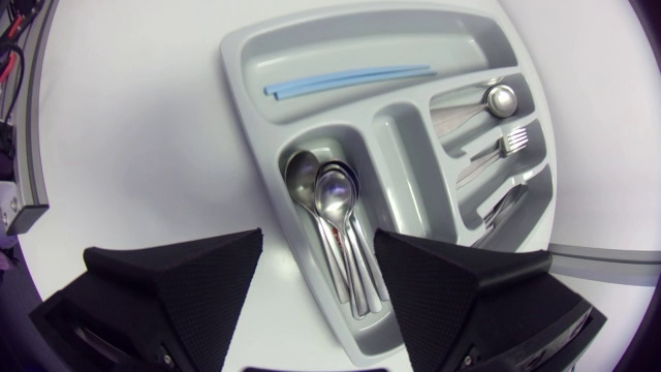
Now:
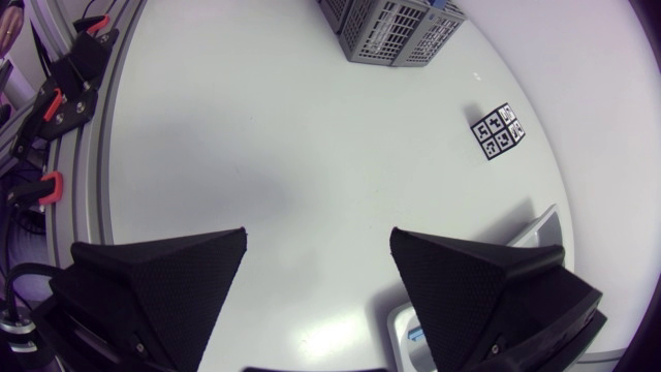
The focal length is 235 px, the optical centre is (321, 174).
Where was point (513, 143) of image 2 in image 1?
out of view
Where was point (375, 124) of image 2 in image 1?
out of view
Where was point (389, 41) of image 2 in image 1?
out of view
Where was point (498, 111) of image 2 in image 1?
out of view
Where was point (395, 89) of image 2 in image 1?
out of view
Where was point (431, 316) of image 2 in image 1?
on the gripper
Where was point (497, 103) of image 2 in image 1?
out of view
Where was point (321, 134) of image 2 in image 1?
out of view
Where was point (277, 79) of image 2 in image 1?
out of view
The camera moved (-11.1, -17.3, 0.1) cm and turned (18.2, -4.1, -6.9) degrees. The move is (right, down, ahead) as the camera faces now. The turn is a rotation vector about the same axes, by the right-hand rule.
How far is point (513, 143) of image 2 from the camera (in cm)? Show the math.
Same point in image 1: out of view, so can't triangulate
Estimated depth ≈ 24.4 cm
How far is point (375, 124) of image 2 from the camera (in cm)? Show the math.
Same point in image 1: out of view, so can't triangulate
Estimated depth ≈ 26.0 cm
